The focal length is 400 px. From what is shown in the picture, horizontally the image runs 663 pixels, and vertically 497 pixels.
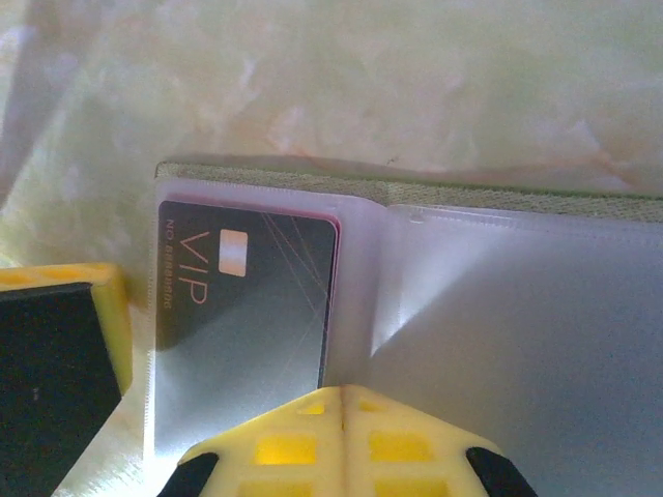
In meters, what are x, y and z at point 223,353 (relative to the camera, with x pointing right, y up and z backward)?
(-0.032, -0.030, -0.116)

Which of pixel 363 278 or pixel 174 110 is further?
pixel 174 110

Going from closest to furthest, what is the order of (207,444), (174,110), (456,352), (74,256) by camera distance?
(207,444) < (456,352) < (174,110) < (74,256)

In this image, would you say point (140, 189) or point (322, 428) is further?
point (140, 189)

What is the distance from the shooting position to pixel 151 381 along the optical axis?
0.130m

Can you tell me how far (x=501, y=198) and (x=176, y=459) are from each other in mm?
126

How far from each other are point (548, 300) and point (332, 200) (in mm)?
52

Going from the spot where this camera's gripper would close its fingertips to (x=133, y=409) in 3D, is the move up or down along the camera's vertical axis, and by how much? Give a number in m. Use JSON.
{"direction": "down", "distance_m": 0.020}

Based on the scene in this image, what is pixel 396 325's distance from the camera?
0.314 feet

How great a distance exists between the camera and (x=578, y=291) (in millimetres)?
78

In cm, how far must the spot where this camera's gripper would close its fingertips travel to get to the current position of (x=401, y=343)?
2.0

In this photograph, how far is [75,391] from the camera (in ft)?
0.317

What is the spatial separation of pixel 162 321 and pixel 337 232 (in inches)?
2.63

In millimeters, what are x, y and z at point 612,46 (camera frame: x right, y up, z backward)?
(51, 37, -73)

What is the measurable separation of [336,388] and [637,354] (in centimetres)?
5.9

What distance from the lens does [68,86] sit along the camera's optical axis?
0.459ft

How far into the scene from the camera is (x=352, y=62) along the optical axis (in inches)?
3.72

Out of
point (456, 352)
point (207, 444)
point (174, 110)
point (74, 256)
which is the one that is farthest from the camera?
point (74, 256)

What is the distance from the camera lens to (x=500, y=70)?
0.266 ft

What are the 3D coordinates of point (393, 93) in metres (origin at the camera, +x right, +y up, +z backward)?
(0.013, 0.035, -0.091)

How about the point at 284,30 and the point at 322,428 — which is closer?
the point at 322,428

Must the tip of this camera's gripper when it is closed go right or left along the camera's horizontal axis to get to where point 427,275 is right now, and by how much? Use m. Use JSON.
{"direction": "right", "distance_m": 0.019}

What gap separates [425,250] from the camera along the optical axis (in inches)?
3.56

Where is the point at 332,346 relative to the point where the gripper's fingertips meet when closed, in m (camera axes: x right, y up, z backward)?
(-0.002, 0.012, -0.008)

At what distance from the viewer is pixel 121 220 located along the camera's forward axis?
13.4 cm

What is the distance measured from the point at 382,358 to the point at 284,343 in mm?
26

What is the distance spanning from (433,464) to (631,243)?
0.178 ft
